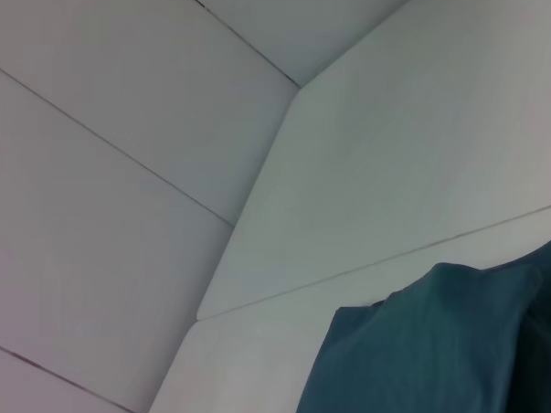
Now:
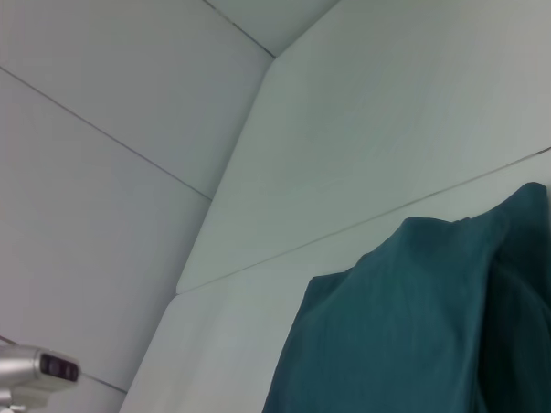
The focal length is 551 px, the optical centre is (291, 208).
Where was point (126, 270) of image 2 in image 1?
[148, 294]
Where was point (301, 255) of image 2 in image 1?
[326, 288]
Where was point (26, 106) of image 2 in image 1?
[59, 130]
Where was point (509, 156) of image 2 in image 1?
[542, 202]
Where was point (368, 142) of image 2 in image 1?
[395, 177]
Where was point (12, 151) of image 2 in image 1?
[43, 173]
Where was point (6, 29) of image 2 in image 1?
[43, 55]
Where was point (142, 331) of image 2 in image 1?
[161, 355]
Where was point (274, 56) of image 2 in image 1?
[300, 86]
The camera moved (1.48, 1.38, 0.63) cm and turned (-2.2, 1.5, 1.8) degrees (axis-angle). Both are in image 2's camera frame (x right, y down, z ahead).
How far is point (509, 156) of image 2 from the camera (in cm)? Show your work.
Match in image 1: (542, 202)
Lens distortion: small
With the camera's turn undone = (542, 202) rotated by (2.2, -1.5, -1.8) degrees = (524, 173)
Parallax in y = 173 - 156 = 17 px
Pixels from centre = 173 - 208 = -35 px
Depth = (focal length * move down - pixels from centre * move ahead) / parallax = (551 * 1.38 - (-35) * 0.63) / 17 = (760.38 - (-22.05)) / 17 = 782.43 / 17 = 46.0 cm
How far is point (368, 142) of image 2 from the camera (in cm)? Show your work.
Match in image 1: (395, 177)
Lens distortion: small
With the camera's turn undone = (395, 177) rotated by (2.2, -1.5, -1.8) degrees = (379, 153)
Parallax in x = 379 - 368 = 11 px
Pixels from centre = 379 - 291 = 88 px
Depth = (focal length * move right - pixels from centre * move ahead) / parallax = (551 * 1.48 - 88 * 0.63) / 11 = (815.48 - 55.44) / 11 = 760.04 / 11 = 69.1 cm
